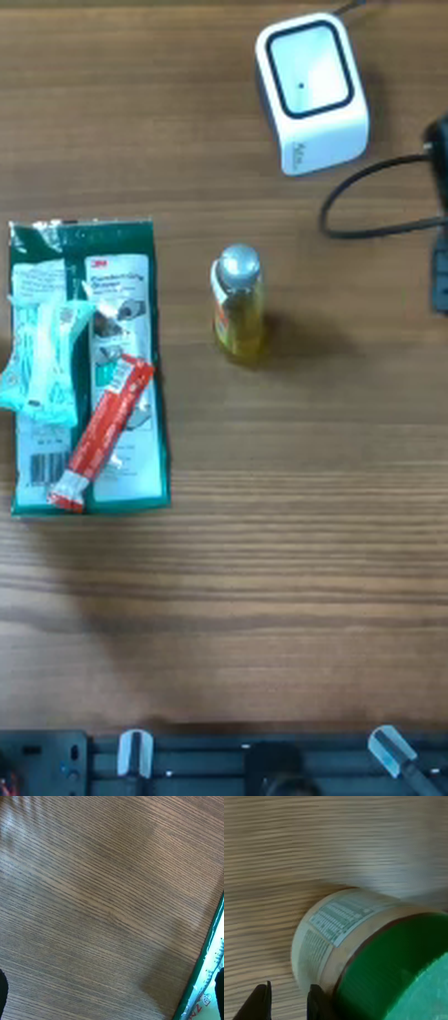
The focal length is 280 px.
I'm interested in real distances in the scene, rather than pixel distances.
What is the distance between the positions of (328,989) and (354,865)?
0.246ft

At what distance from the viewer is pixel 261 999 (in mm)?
78

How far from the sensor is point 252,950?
0.14m

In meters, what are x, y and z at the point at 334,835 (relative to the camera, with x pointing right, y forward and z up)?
(-0.001, 0.145, 0.038)

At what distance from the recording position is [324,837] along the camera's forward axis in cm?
14.3

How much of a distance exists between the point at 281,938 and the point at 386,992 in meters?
0.08

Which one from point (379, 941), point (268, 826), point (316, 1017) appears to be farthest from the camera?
point (268, 826)

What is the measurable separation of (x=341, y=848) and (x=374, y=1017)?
92 millimetres

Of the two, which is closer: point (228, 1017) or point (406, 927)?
point (406, 927)

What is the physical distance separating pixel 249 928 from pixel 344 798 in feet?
0.27

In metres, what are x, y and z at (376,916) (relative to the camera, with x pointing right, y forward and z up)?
(0.015, 0.107, -0.003)

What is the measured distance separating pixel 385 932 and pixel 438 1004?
0.03 m

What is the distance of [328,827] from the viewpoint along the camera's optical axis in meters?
0.14

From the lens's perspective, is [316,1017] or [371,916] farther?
[371,916]

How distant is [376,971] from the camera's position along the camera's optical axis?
0.286 feet

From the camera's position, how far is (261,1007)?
0.239 ft

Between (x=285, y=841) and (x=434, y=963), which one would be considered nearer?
(x=434, y=963)

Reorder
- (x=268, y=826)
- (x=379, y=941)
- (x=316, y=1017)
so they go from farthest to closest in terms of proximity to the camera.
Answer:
1. (x=268, y=826)
2. (x=379, y=941)
3. (x=316, y=1017)

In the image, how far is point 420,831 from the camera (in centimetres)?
16.3

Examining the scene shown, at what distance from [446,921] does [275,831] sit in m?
0.09

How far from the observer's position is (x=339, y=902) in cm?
13.4

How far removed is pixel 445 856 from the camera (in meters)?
0.17

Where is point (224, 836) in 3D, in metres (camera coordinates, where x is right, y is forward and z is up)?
(-0.053, 0.124, 0.034)
